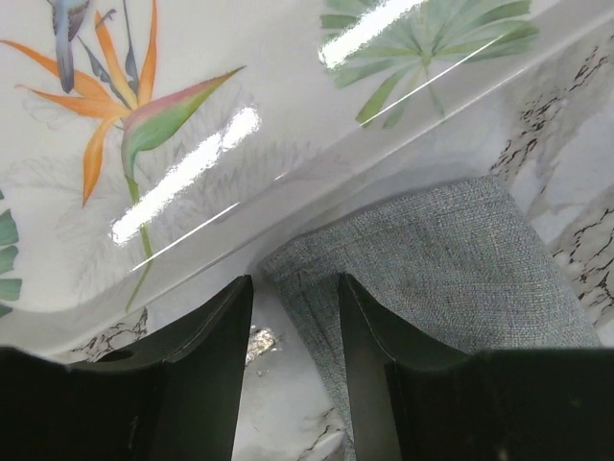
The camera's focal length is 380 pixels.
Please tell me the depth of the cloth seen at [451, 256] as seen from the camera. Give it in centimetres. Digits only.
Answer:
14
If you want to line up with the cloth seen at [451, 256], is it a left or a right move?
Answer:
right
